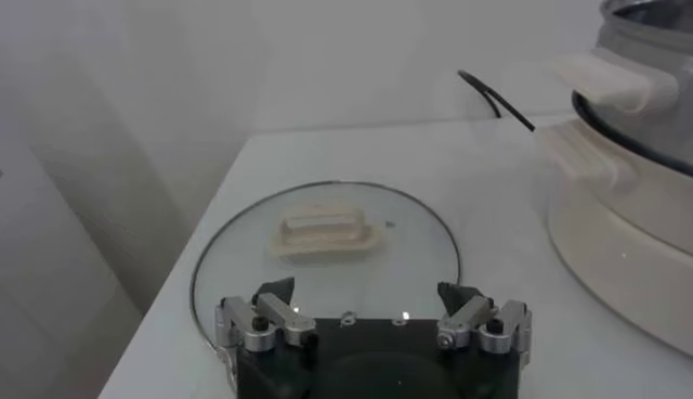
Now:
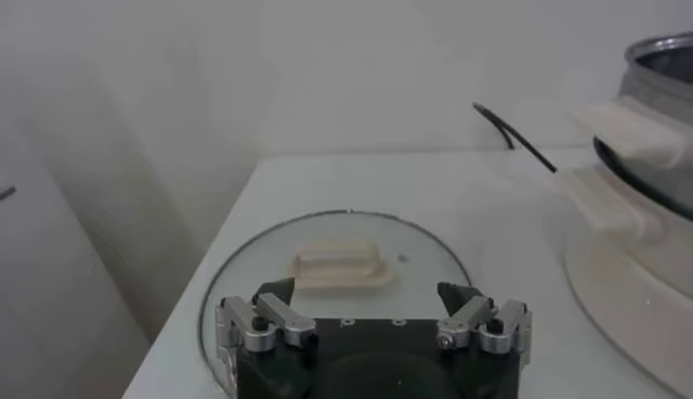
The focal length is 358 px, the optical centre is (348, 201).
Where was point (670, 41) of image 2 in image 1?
out of view
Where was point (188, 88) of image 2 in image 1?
[170, 65]
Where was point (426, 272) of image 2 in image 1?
[412, 236]
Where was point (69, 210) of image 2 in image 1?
[56, 194]
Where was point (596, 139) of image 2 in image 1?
[574, 93]
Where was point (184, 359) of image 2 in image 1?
[177, 327]
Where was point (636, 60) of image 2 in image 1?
[613, 13]
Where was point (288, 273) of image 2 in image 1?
[276, 243]
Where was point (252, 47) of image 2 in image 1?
[232, 20]
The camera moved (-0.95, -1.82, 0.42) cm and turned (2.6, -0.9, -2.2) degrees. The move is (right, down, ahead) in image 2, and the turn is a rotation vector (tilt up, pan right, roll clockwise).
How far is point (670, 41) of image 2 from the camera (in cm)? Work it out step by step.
In image 1: out of view, so can't triangulate
Depth by eye ≈ 31.8 cm
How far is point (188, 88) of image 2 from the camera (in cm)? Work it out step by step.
In image 1: (170, 65)
Lens distortion: small
With the camera's turn undone = (170, 65) rotated by (-2.6, 0.9, 2.2) degrees = (185, 78)
Parallax in y = 78 - 88 = -10 px
Pixels from centre = 78 - 201 = -123 px
Depth = (focal length * move down - pixels from centre * move ahead) / parallax = (358 * (-1.82) - (-123) * 0.42) / (-10) = (-651.56 - (-51.66)) / (-10) = -599.9 / (-10) = 60.0 cm
